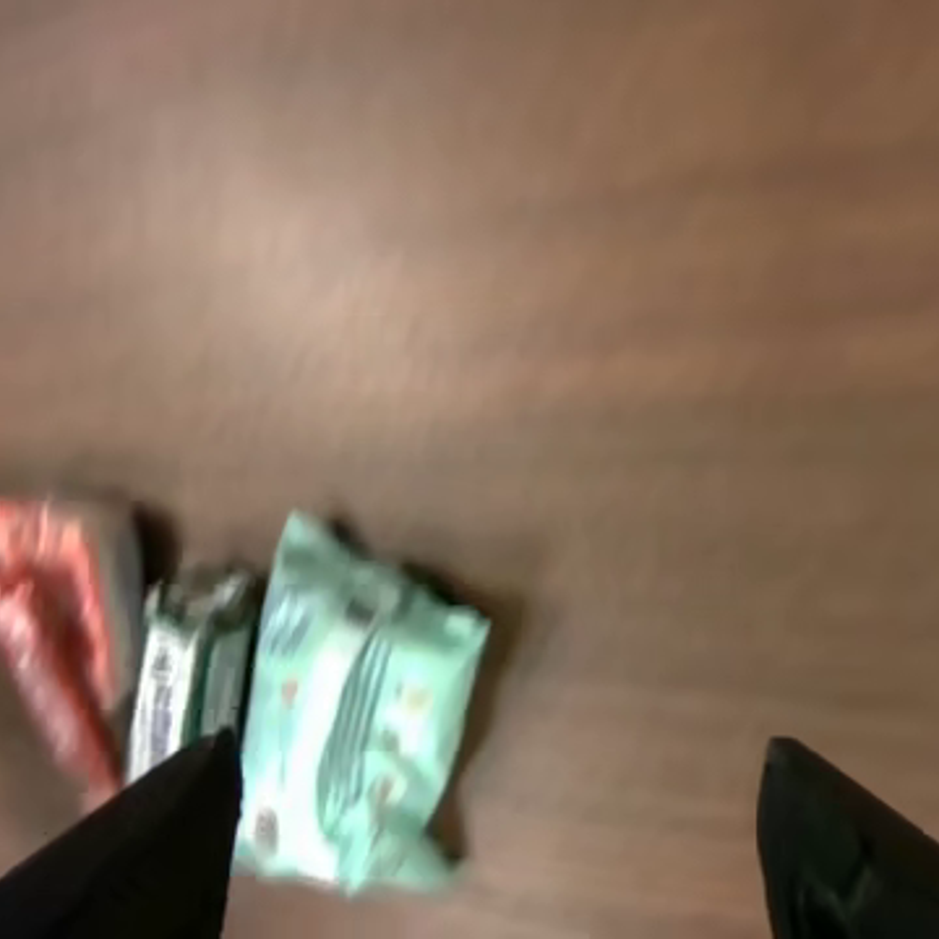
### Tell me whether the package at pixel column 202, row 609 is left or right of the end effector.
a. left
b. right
a. left

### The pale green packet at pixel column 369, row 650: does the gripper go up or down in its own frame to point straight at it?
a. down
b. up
a. down

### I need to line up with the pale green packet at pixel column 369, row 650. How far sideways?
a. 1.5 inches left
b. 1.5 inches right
a. 1.5 inches left

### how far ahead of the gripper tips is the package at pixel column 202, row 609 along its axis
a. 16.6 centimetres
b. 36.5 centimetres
a. 16.6 centimetres

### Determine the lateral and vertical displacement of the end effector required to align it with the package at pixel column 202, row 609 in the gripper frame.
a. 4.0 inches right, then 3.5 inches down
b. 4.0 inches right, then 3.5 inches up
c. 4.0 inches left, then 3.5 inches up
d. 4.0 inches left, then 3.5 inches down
d. 4.0 inches left, then 3.5 inches down

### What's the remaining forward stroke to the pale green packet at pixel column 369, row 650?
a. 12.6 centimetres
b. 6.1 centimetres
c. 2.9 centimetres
a. 12.6 centimetres

